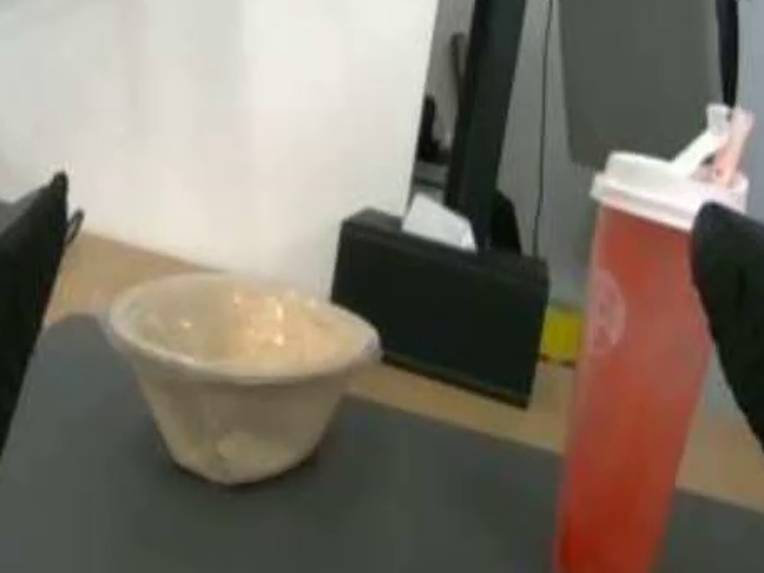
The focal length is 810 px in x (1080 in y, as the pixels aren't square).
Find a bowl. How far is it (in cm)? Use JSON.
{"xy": [261, 393], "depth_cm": 45.9}
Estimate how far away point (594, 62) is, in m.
2.15
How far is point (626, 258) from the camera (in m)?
0.44
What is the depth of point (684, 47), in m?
1.87
